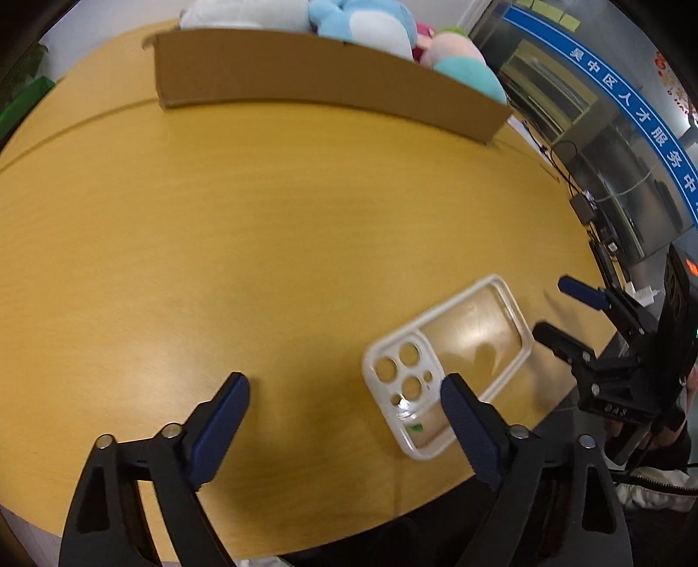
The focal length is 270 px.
(1) Pick the nearer of point (518, 288) and point (357, 459). Tell me briefly.
Solution: Should be point (357, 459).
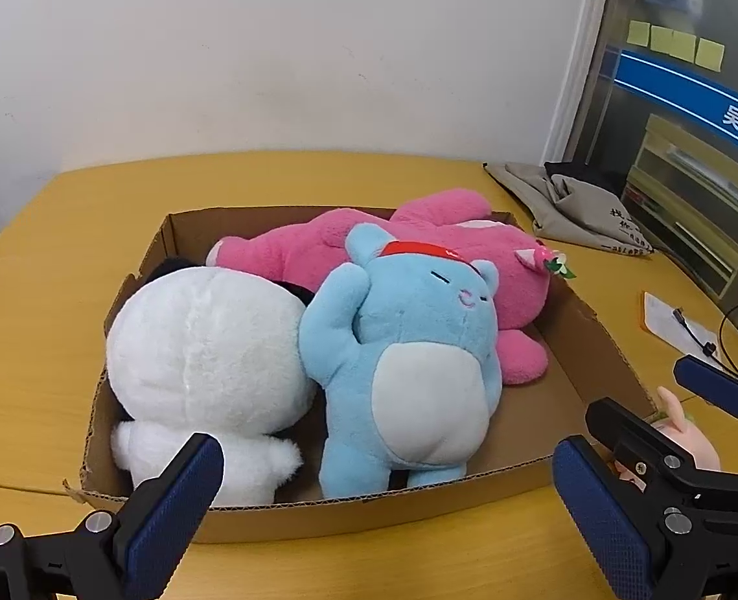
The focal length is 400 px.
(2) Pick the nearer of point (573, 531) and point (567, 249). Tell me briefly.
Solution: Should be point (573, 531).
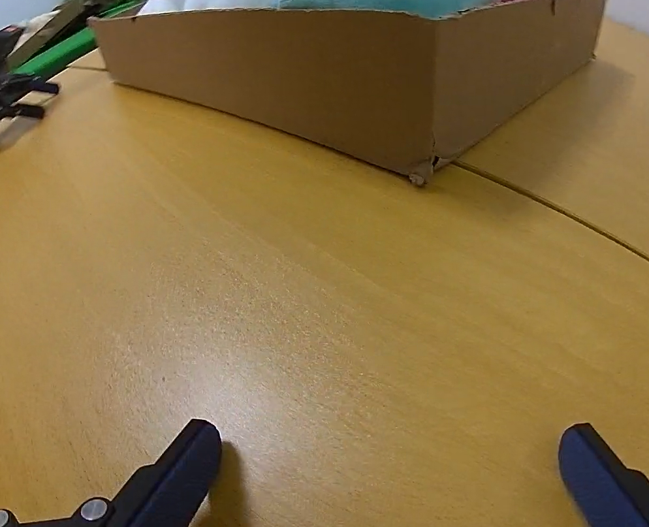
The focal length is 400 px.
(3) Pick the nearer of point (531, 163) and point (501, 329). Tell me briefly.
Solution: Should be point (501, 329).
